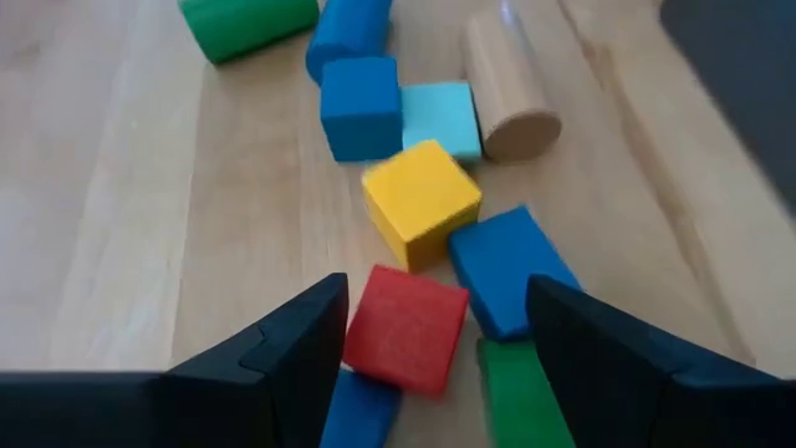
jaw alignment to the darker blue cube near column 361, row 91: 3 centimetres to the left, 5 centimetres up.
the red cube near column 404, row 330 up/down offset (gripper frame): 1 centimetre down.
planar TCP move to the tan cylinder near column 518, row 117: 3 centimetres to the right, 4 centimetres up.
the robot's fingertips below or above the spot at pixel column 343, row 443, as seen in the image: Above.
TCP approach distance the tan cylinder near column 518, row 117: 5 centimetres.
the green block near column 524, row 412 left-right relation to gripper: Right.
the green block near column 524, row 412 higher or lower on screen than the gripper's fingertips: Lower.
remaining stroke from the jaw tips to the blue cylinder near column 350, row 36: 9 centimetres.
